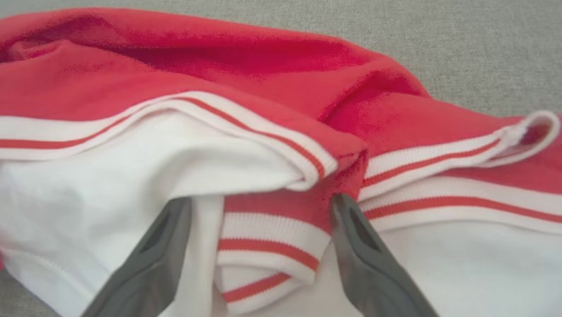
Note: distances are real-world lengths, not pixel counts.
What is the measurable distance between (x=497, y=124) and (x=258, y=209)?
3.48 inches

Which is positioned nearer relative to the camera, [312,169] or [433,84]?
[312,169]

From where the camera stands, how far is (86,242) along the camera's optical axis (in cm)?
11.2

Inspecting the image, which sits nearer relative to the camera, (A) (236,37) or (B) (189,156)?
(B) (189,156)

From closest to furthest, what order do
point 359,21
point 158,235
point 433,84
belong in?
point 158,235 → point 433,84 → point 359,21

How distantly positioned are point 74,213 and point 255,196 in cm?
6.4

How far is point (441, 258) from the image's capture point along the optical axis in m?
0.108

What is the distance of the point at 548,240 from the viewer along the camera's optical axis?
10.4 cm

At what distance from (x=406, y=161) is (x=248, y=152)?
55mm

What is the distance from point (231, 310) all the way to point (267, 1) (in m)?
0.203

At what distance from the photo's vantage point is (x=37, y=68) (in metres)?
0.148

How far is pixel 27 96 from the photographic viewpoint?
0.144 m

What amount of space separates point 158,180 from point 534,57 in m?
0.186

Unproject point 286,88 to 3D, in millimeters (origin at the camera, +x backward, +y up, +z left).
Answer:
(-151, 29, -2)

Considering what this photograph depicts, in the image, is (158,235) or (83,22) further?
(83,22)

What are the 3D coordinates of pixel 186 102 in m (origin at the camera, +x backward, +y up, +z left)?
(-0.114, 0.018, 0.031)

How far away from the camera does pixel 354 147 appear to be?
110mm

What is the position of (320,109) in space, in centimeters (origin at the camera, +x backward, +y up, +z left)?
(-13.5, 1.8, -1.5)

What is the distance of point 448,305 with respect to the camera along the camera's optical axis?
0.102m

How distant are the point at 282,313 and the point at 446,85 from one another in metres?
0.131

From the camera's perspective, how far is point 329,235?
0.112 meters

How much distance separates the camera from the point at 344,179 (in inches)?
4.49

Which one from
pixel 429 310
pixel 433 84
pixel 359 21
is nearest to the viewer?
pixel 429 310
